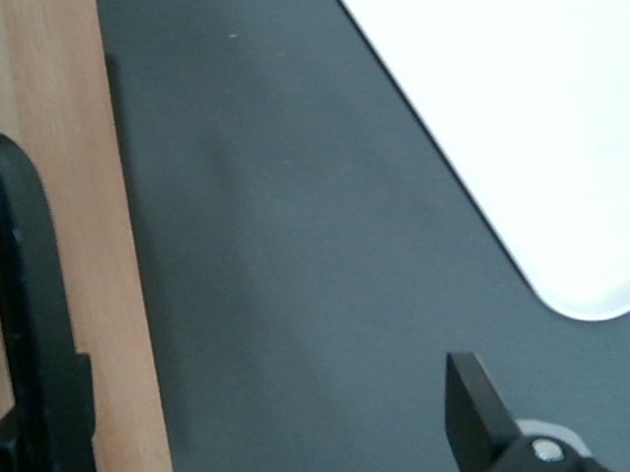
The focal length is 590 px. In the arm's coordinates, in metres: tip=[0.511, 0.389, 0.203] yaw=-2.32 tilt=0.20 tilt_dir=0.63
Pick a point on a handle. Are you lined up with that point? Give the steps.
Handle: at (3, 239)
Going straight down, the gripper lands at: (358, 213)
Gap right in the picture ≈ -0.032 m
Gap up in the picture ≈ 0.045 m, ignoring height (the point only appears below the landing spot because of the viewpoint)
Picture right, in the arm's axes = (cos(yaw), sin(yaw)) = (cos(-2.32), sin(-2.32)) = (-0.681, -0.732)
Picture up, in the arm's axes = (-sin(yaw), cos(yaw)) = (0.732, -0.681)
Move = gap right · picture right + gap up · picture up = -0.032 · (-0.681, -0.732) + 0.045 · (0.732, -0.681) = (0.055, -0.007) m
Goal = tip + move = (0.511, 0.389) + (0.055, -0.007) = (0.566, 0.382) m
Distance to move = √(0.055² + (-0.007)²) = 0.055 m
Lined up (within 0.02 m)? 0.055 ≥ 0.02, so no
